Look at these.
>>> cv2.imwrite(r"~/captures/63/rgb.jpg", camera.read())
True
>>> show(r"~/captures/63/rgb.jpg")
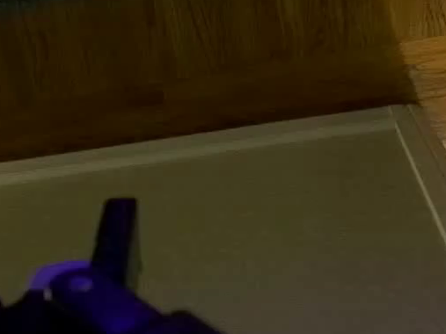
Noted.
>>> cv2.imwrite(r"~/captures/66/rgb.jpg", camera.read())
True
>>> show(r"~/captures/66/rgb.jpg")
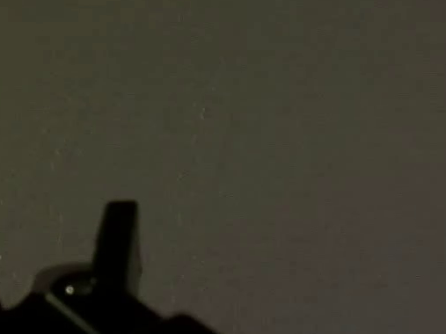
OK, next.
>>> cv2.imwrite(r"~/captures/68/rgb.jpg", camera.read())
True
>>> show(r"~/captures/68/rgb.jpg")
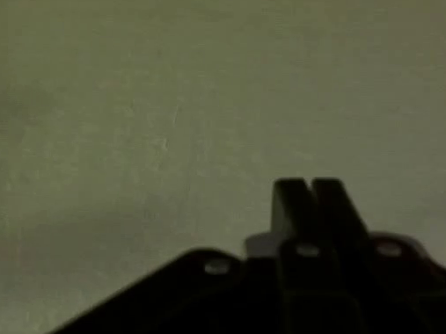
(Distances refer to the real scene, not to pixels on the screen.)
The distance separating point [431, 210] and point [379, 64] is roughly 0.18 meters.
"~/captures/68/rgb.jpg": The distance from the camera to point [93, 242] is 0.32 meters.
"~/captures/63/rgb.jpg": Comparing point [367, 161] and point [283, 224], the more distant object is point [367, 161].
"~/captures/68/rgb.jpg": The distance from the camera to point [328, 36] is 0.54 meters.
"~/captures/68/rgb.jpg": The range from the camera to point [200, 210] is 0.34 meters.
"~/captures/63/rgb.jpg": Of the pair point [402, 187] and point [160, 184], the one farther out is point [160, 184].
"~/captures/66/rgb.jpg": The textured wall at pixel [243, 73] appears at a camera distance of 0.42 meters.
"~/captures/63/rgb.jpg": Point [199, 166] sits 1.41 meters from the camera.
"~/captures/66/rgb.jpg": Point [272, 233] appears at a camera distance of 0.32 meters.
